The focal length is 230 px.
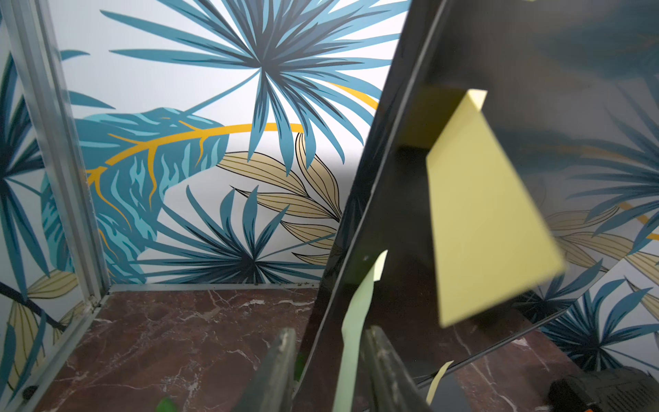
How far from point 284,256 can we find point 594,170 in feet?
1.806

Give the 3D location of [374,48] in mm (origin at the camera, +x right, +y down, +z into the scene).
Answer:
(87, -280, 440)

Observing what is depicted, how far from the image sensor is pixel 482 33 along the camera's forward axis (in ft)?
0.215

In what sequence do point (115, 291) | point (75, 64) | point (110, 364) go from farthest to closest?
point (115, 291) > point (110, 364) > point (75, 64)

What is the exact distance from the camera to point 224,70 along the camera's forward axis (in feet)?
1.298

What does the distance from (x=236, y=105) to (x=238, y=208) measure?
0.199 m

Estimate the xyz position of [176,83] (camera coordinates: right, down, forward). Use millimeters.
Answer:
(-256, -191, 386)

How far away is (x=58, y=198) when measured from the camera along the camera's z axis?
1.282ft

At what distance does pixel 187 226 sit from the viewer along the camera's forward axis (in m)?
0.499

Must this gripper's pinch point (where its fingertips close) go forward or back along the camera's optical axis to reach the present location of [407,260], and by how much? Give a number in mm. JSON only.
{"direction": "forward", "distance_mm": 20}

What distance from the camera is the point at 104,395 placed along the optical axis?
342 mm

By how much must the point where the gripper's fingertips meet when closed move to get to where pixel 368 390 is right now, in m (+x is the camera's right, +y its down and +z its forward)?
(0.034, 0.099, 0.103)

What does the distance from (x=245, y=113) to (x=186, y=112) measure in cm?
9.9

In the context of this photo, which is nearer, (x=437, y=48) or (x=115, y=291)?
(x=437, y=48)

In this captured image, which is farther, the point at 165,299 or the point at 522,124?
the point at 165,299

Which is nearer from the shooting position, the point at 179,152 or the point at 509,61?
the point at 509,61

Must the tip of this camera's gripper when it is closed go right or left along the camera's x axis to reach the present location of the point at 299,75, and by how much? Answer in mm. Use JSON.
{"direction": "left", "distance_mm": 55}

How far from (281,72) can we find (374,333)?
0.441m

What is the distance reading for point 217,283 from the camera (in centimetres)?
57.9

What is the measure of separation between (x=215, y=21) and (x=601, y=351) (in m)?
1.143

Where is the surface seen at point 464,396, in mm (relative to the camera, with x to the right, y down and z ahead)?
(269, 354, 455)

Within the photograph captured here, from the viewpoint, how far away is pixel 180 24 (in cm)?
35.6

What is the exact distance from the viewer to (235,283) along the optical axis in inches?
23.33

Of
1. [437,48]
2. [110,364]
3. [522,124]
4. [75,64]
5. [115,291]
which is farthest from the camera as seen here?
[115,291]

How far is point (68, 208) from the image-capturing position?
15.91 inches

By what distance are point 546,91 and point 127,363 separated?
0.588 metres

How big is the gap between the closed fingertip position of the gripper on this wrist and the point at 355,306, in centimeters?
2.2
